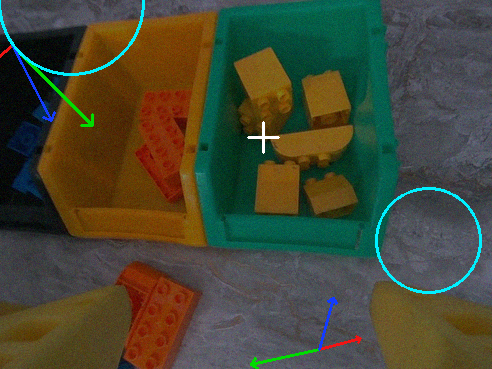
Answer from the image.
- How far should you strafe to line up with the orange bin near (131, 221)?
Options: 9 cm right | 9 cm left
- 9 cm left
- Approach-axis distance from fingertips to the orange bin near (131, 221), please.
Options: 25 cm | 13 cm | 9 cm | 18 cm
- 13 cm
